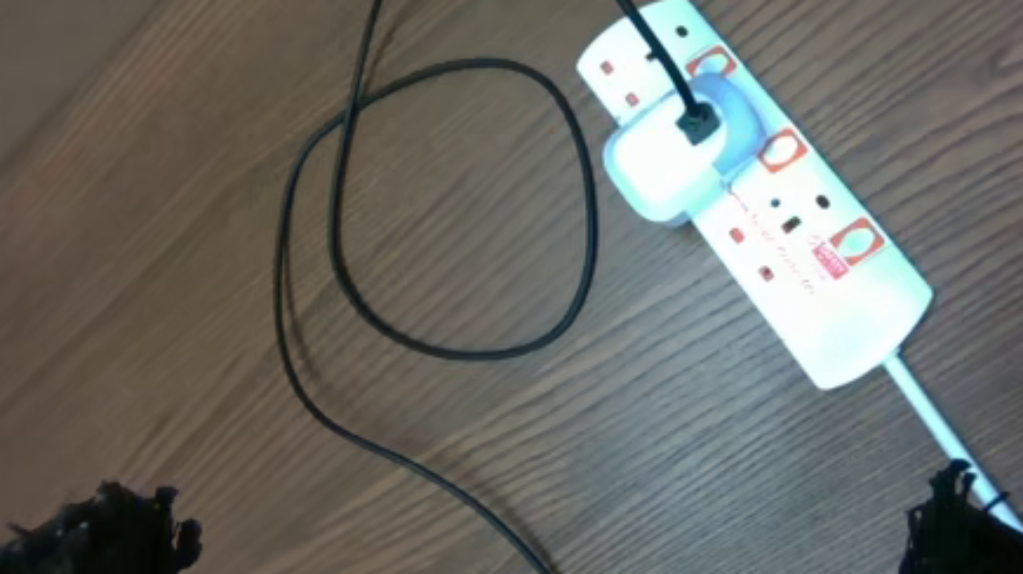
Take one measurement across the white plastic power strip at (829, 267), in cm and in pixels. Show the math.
True span ≈ 6.6 cm
Edges: (767, 321), (880, 225)
Span in pixels = √((880 - 767)² + (321 - 225)²) = 148 px
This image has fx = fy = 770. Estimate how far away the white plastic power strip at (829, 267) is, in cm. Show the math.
Distance = focal length · true span / span in pixels = 770 · 6.6 / 148 = 34.3 cm
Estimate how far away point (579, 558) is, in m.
0.40
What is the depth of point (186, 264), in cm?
51.4
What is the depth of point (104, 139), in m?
0.56
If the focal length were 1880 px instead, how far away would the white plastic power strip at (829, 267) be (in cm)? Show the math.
Distance = focal length · true span / span in pixels = 1880 · 6.6 / 148 = 83.8 cm
